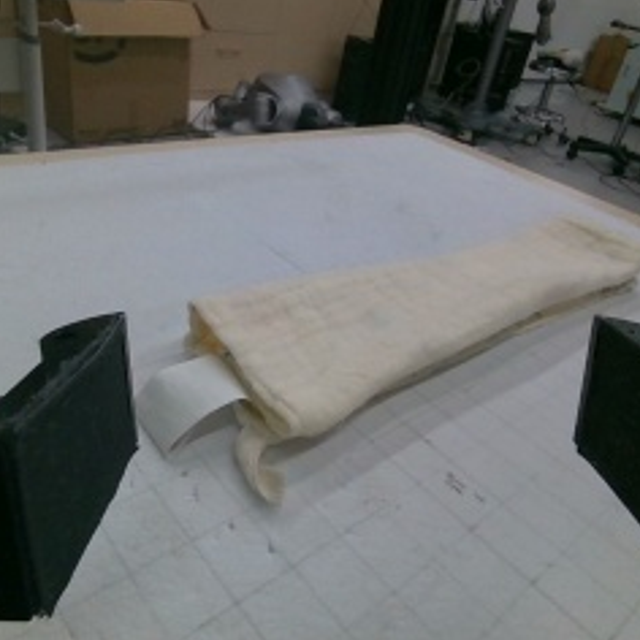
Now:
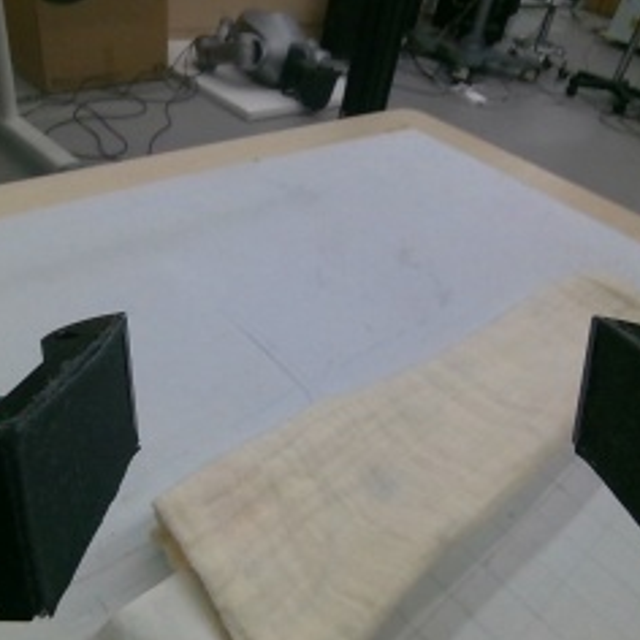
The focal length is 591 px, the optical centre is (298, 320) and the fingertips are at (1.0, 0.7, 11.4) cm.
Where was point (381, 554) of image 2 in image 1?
[374, 355]
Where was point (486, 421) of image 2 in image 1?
[467, 293]
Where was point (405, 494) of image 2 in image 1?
[396, 326]
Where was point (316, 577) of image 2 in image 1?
[320, 367]
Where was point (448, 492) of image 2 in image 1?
[432, 325]
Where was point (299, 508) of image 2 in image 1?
[307, 325]
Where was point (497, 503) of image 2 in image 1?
[473, 335]
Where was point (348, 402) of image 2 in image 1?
[350, 272]
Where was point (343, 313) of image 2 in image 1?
[347, 238]
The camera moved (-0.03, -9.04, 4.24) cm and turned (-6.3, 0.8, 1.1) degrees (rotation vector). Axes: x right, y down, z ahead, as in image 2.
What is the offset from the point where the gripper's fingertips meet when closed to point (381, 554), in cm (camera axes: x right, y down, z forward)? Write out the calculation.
In image 1: (374, 355)
Lens distortion: small
Corrected for the turn = (374, 355) rotated by (6.3, -0.8, -1.1) degrees = (366, 289)
Shift in y = 289 - 554 = -265 px
Pixels from centre = 289 - 320 = -31 px
Depth = (focal length * move down - pixels from centre * move ahead) / shift = (591 * (-9.04) - (-31) * 4.24) / (-265) = (-5342.64 - (-131.44)) / (-265) = -5211.2 / (-265) = 19.7 cm
Right of the camera = (x - centre x) * depth / focal length = (381 - 298) * 19.7 / 591 = 2.8 cm
Down from the camera = (y - centre y) * depth / focal length = (554 - 320) * 19.7 / 591 = 7.8 cm
From the fingertips = (right, down, depth) - fingertips = (2.8, 7.8, 19.7) - (1.0, 0.7, 11.4) = (1.8, 7.1, 8.3) cm
Would closing now pinch that exact spot? no
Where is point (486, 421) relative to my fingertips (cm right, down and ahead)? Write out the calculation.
In image 1: (467, 293)
Lens distortion: small
Corrected for the turn = (467, 293) rotated by (6.3, -0.8, -1.1) degrees = (459, 224)
Shift in y = 224 - 421 = -197 px
Pixels from centre = 224 - 320 = -96 px
Depth = (focal length * move down - pixels from centre * move ahead) / shift = (591 * (-9.04) - (-96) * 4.24) / (-197) = (-5342.64 - (-407.04)) / (-197) = -4935.6 / (-197) = 25.1 cm
Right of the camera = (x - centre x) * depth / focal length = (486 - 298) * 25.1 / 591 = 8.0 cm
Down from the camera = (y - centre y) * depth / focal length = (421 - 320) * 25.1 / 591 = 4.3 cm
From the fingertips = (right, down, depth) - fingertips = (8.0, 4.3, 25.1) - (1.0, 0.7, 11.4) = (7.0, 3.6, 13.7) cm
Would closing now pinch that exact spot? no
